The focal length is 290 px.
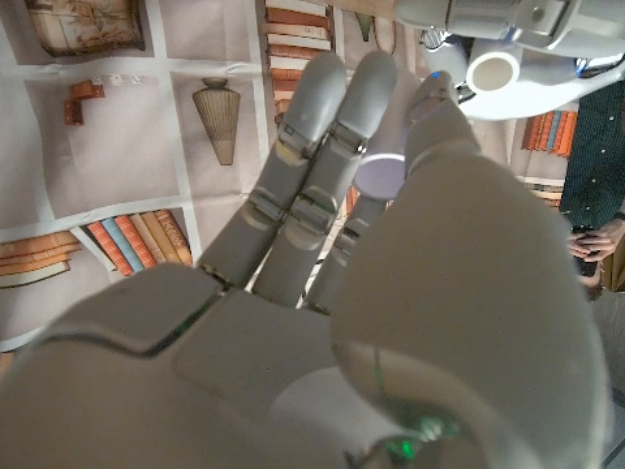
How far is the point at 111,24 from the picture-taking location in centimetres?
45.9

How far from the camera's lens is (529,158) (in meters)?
0.853

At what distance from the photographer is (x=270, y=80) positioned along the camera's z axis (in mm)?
551

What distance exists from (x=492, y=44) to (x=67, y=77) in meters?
0.551

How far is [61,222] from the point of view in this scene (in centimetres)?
47.8

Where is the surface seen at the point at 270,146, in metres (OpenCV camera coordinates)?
(-0.079, -0.156, 0.576)

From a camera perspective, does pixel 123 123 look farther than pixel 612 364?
No

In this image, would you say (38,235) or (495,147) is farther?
(495,147)

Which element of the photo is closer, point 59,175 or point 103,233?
point 59,175

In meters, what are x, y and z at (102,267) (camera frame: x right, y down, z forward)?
(-0.357, 0.054, 0.528)

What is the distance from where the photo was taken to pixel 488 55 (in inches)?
6.00

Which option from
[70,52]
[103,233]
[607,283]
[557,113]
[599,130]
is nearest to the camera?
[70,52]

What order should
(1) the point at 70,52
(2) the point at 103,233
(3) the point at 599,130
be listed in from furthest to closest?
(3) the point at 599,130
(2) the point at 103,233
(1) the point at 70,52

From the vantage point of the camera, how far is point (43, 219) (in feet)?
1.536

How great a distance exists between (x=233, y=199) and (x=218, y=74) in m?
0.199

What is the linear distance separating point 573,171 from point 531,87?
1.188 m

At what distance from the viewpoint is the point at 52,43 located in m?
0.448

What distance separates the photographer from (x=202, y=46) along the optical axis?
0.504 m

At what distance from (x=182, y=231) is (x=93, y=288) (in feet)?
0.546

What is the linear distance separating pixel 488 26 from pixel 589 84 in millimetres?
91

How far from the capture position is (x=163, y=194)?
0.534 metres

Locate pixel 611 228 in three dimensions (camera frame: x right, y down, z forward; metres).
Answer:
(1.092, -0.020, 0.964)

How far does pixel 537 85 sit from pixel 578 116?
111.8 centimetres
